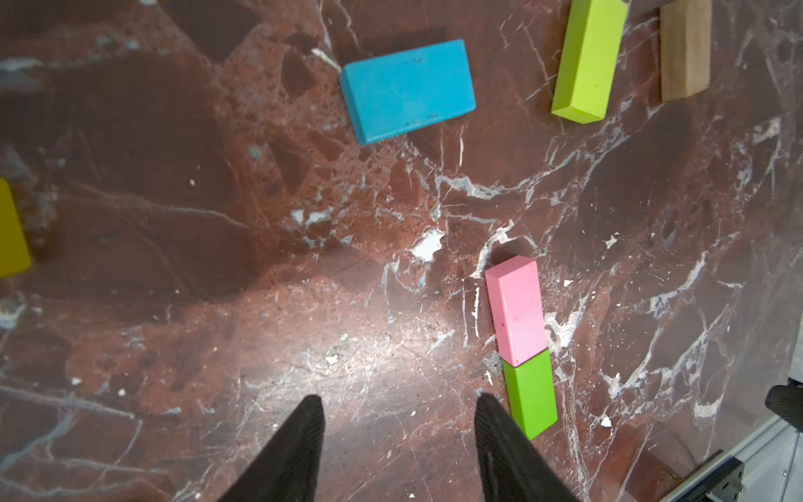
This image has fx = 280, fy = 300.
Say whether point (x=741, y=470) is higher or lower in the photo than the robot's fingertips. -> lower
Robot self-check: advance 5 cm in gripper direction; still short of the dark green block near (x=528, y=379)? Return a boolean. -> true
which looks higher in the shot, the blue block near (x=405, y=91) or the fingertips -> the blue block near (x=405, y=91)
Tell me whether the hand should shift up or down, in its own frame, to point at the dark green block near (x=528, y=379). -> down
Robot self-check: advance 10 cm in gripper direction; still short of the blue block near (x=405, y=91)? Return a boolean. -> false
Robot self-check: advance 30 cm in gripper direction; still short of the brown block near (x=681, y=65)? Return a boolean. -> false
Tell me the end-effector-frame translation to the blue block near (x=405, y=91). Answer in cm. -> right: 0.3 cm, then up: 9.0 cm, then forward: 8.1 cm
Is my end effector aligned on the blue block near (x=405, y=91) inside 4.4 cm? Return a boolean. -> false
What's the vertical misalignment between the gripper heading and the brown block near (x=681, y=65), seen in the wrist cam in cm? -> up: 10.7 cm
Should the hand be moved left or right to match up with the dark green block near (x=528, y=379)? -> right
